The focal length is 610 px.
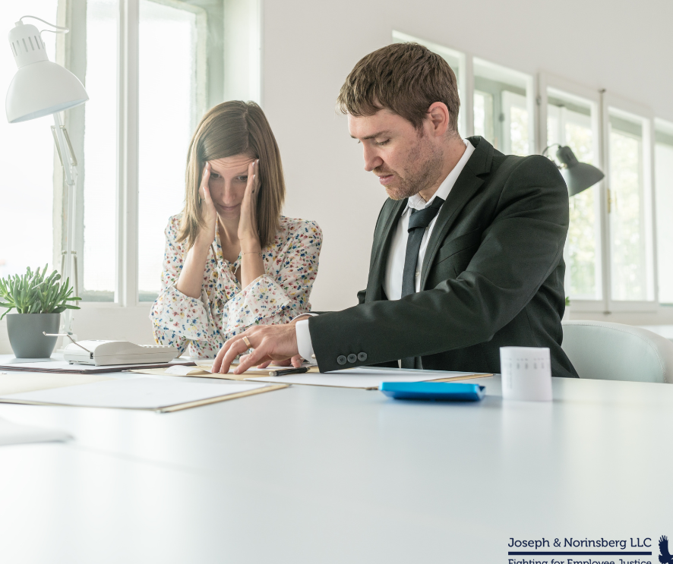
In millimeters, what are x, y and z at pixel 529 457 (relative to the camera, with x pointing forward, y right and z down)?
(430, 135, 123)

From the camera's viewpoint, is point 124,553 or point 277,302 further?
point 277,302

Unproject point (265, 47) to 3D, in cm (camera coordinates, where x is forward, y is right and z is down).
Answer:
(261, -30, -100)

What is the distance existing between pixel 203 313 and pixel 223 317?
0.06 m

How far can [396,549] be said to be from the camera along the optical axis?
0.89ft

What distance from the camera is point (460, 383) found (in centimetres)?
72

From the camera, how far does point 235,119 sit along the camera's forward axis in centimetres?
191

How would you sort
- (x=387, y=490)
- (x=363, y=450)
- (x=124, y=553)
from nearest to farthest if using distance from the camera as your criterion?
(x=124, y=553), (x=387, y=490), (x=363, y=450)

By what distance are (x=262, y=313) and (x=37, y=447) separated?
3.78 feet

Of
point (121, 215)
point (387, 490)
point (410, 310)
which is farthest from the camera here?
point (121, 215)

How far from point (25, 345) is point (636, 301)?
4187mm

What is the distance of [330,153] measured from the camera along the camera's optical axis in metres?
2.84

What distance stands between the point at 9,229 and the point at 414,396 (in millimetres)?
1784

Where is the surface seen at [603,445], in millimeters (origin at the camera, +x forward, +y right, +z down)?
(468, 203, 125)

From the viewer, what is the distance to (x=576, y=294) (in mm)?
4172

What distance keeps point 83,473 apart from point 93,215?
2024 millimetres

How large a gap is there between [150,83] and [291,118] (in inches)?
24.1

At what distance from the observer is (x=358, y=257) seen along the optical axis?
9.65 ft

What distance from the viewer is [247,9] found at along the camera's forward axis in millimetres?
2636

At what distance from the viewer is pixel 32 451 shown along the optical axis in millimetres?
458

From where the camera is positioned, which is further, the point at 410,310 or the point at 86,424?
the point at 410,310

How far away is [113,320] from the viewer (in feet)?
7.01

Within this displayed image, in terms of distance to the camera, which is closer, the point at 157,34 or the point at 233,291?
the point at 233,291
